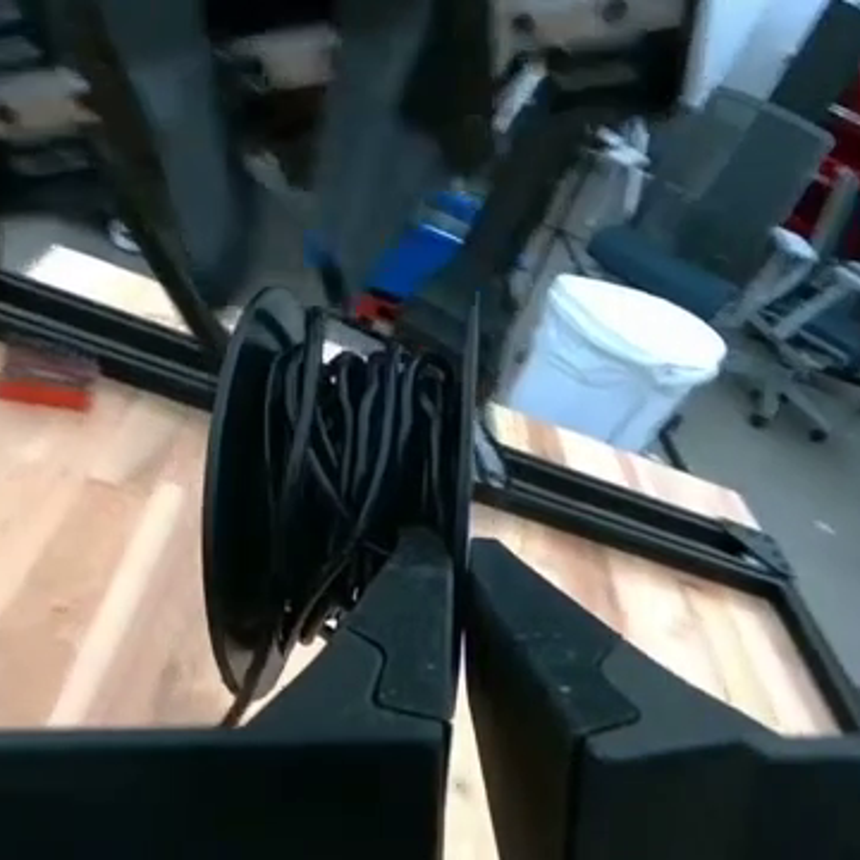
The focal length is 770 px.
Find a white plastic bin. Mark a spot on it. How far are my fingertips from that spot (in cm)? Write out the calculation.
Where the fingertips would meet: at (458, 565), depth ≈ 10.9 cm
White plastic bin: at (627, 349), depth ≈ 166.9 cm
Ahead = object depth - fingertip depth = 166.9 - 10.9 = 156.0 cm
Right of the fingertips ≈ 51.6 cm
Down from the fingertips ≈ -20.0 cm
Straight-line distance = √(ahead² + right² + down²) = √(156.0² + 51.6² + (-20.0)²) = 165.5 cm
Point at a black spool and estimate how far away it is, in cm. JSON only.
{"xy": [340, 433], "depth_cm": 12.2}
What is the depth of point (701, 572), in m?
0.68
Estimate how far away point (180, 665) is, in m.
0.41
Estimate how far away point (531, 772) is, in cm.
7.1
